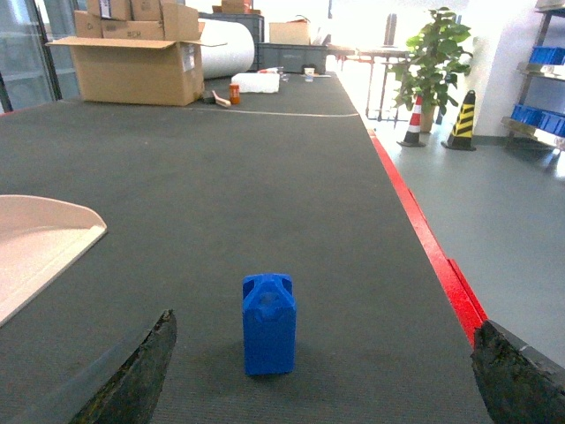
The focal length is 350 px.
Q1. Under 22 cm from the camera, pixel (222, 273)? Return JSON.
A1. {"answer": false}

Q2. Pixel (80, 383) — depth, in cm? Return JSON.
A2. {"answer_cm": 6.8}

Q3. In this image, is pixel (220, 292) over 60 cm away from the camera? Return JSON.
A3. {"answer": false}

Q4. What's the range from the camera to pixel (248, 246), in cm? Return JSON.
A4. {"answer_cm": 53.6}

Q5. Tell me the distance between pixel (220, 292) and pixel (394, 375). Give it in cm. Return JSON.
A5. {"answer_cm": 21.8}

